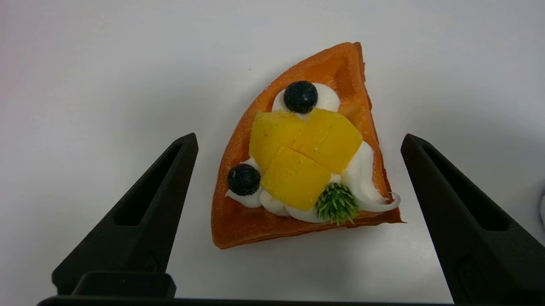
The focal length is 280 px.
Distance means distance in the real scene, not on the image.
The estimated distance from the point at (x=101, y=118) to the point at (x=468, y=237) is 21.0 centimetres.
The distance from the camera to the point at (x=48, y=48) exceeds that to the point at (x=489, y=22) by 4.0 centimetres.
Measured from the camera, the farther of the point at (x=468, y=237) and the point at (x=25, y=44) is the point at (x=25, y=44).
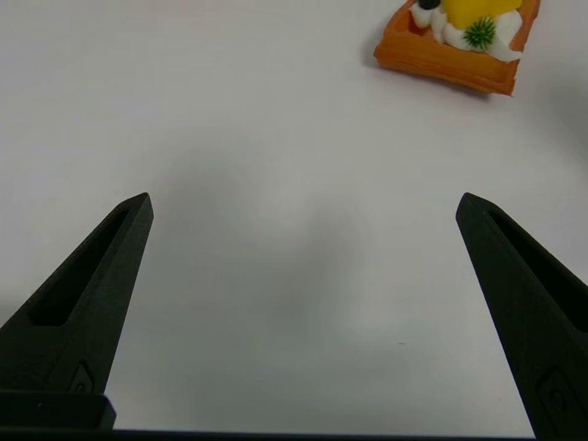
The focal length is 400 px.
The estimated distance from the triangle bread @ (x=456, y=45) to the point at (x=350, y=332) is 18.7 centimetres.
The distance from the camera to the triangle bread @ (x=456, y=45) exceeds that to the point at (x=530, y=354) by 15.9 centimetres.
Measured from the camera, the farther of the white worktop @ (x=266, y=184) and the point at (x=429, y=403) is the white worktop @ (x=266, y=184).
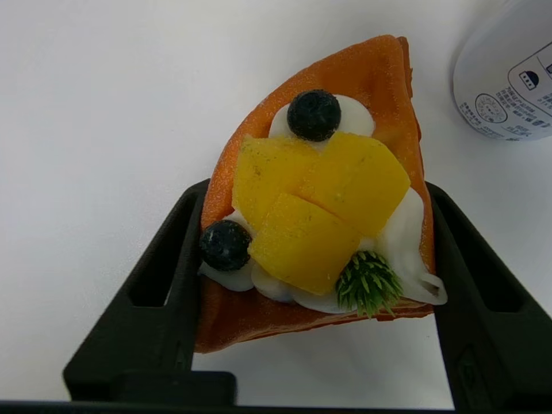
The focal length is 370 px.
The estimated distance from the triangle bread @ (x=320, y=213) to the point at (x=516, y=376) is 4.9 centimetres.
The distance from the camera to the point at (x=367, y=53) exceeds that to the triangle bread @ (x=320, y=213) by 2.5 centimetres.
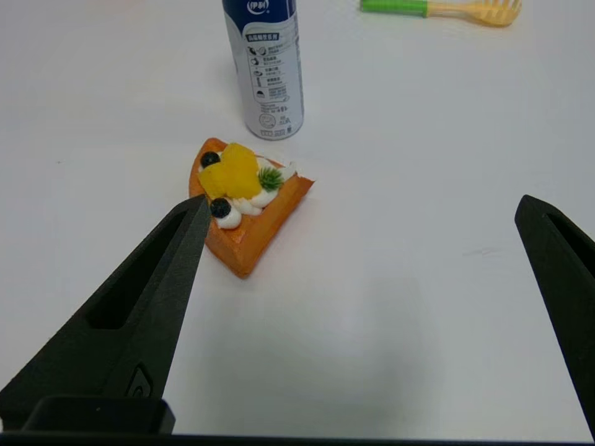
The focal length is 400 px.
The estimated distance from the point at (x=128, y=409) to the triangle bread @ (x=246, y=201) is 18.5 centimetres.
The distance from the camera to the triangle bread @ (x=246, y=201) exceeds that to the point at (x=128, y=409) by 18.0 centimetres.
